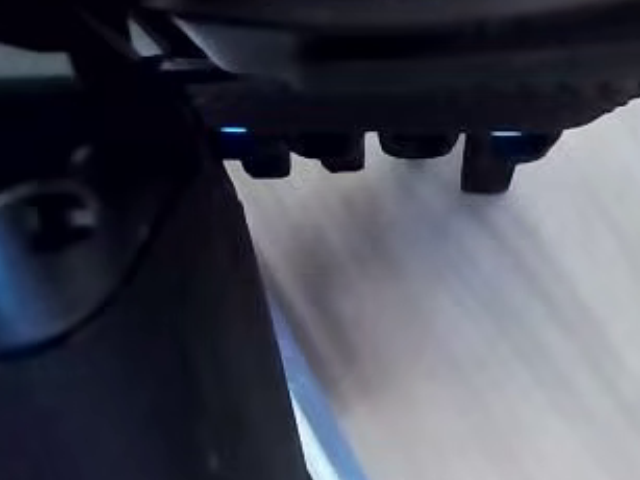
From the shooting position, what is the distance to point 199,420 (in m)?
0.061

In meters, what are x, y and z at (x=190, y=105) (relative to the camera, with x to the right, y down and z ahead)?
(-0.014, -0.014, 0.067)

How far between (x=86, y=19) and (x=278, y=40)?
16mm

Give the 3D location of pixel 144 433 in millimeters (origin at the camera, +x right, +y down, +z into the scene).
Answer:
(-16, 17, 56)

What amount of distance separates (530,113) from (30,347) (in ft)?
0.192

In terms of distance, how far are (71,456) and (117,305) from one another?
1.3 centimetres

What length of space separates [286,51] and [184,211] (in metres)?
0.017

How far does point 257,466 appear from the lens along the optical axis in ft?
0.223

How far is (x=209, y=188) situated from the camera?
0.212 ft

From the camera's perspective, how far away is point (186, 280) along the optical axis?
0.060m

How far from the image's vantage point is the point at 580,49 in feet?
0.193

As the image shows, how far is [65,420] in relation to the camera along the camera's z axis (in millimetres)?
52

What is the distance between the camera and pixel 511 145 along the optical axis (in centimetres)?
12.1

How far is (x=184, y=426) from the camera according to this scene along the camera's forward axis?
5.9cm

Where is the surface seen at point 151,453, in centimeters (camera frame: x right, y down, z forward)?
(-1.5, 1.9, 5.6)

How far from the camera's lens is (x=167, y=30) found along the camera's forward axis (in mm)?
56
